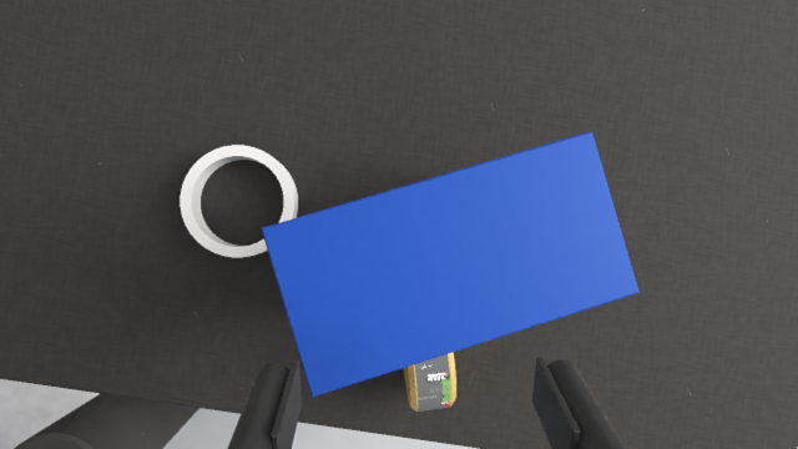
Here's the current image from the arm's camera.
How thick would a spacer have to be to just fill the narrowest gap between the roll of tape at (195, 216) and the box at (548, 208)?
0.7 inches

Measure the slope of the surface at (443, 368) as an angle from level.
1 deg

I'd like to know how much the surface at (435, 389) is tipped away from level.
24 deg

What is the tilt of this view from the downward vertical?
4 deg

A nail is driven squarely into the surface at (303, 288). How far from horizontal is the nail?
90 deg

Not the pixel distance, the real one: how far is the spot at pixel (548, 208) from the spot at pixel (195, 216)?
12.2 inches

